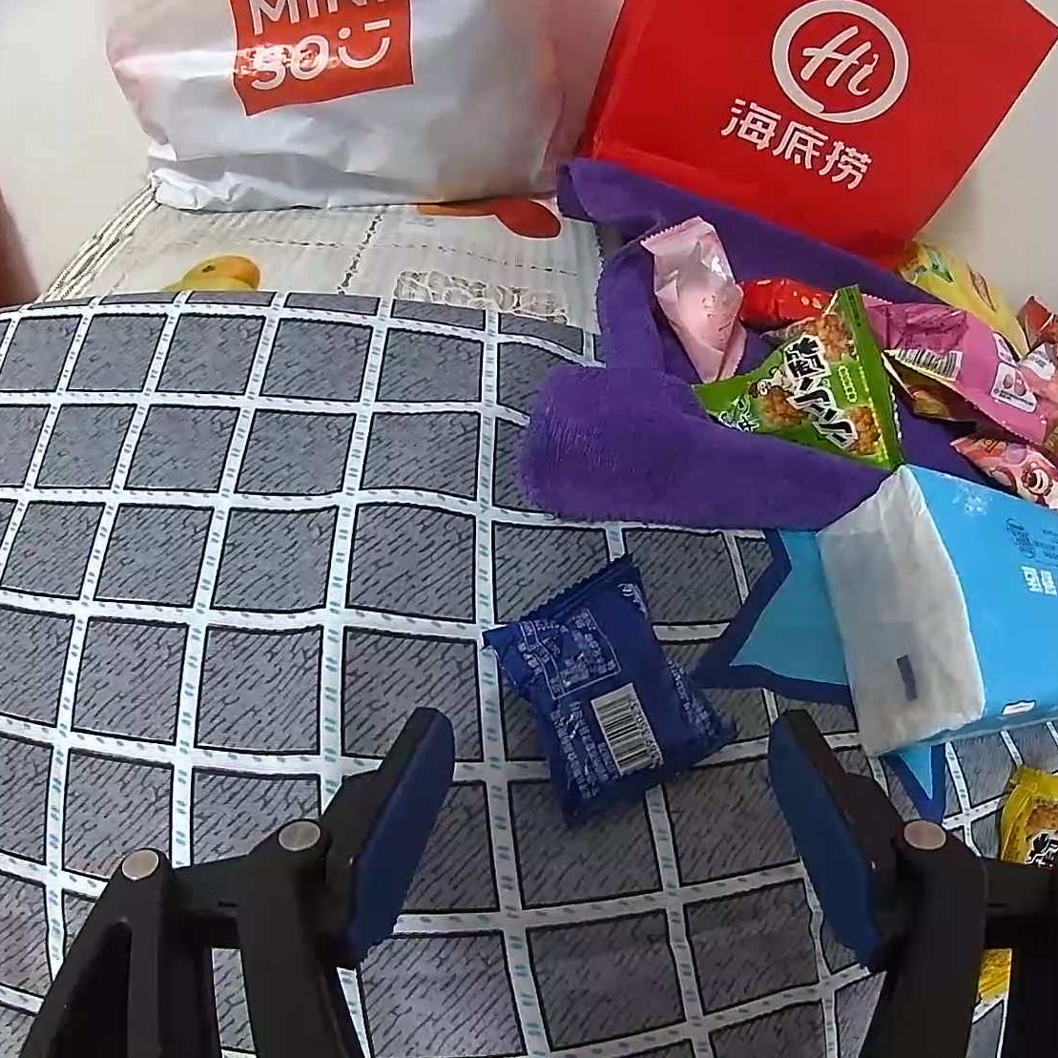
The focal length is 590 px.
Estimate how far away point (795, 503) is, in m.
0.200
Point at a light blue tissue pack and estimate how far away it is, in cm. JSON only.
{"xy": [985, 611], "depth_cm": 15.0}
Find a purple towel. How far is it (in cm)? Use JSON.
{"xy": [621, 439], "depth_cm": 17.1}
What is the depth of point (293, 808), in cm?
12.0
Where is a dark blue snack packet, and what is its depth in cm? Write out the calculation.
Position in the image: (608, 702)
Endpoints: (553, 598), (656, 784)
Apparent size = sqrt((656 - 553)**2 + (784 - 598)**2) = 213 px
Real size ~ 5.8 cm
Distance from the camera = focal length * real size / apparent size = 590 * 5.8 / 213 = 16.1 cm
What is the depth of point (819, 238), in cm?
32.5
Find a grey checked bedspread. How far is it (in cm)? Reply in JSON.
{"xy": [143, 573], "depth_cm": 13.3}
